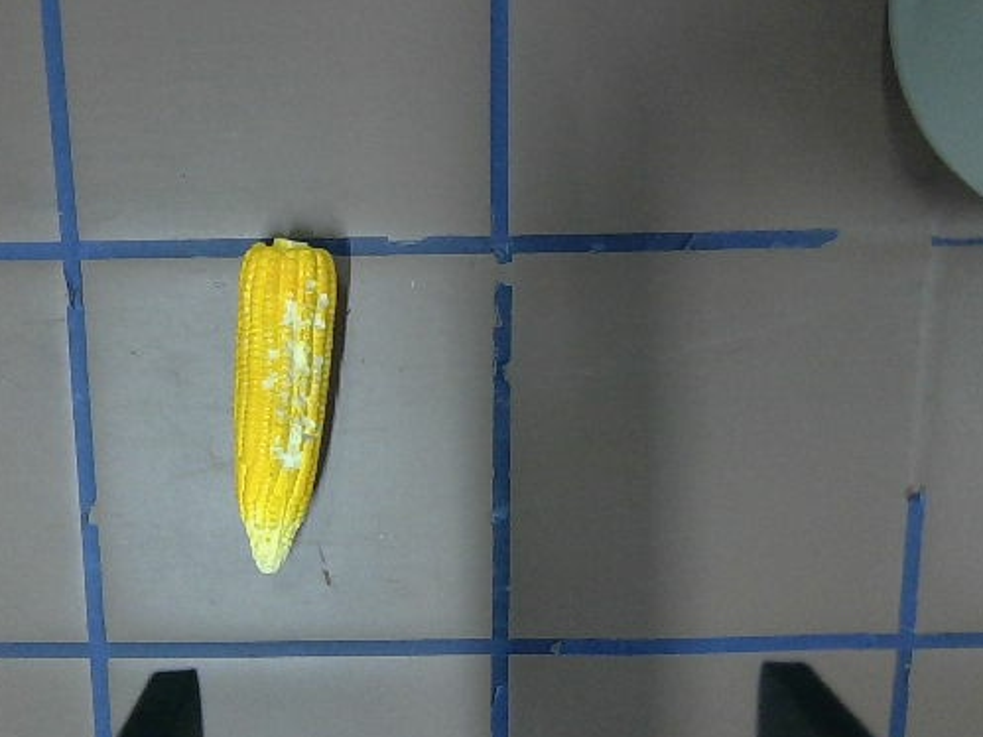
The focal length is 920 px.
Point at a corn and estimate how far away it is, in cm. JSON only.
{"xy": [286, 397], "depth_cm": 47.3}
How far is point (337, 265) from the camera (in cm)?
50.3
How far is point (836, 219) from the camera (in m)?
0.50
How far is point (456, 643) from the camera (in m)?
0.54
